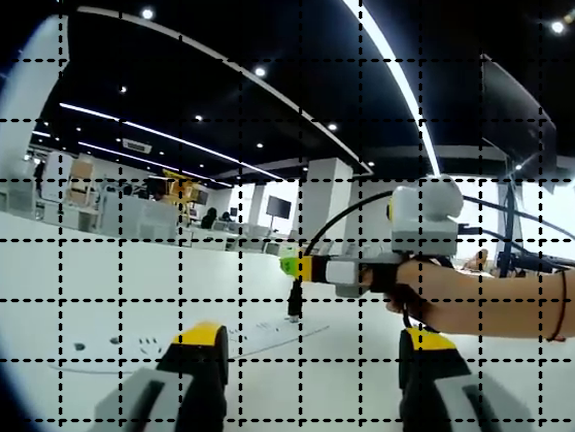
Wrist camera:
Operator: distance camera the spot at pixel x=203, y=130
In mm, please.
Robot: 4346
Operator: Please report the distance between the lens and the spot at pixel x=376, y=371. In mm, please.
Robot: 141
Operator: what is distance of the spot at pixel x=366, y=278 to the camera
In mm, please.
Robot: 179
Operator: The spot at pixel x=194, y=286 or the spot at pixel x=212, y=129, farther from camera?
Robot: spot at pixel x=212, y=129
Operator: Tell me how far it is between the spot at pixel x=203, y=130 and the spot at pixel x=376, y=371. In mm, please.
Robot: 5081
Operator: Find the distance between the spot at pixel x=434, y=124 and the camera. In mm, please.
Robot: 2543
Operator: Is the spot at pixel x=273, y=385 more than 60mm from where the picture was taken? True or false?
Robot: True.
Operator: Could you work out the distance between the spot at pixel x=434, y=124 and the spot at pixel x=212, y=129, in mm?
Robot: 4264
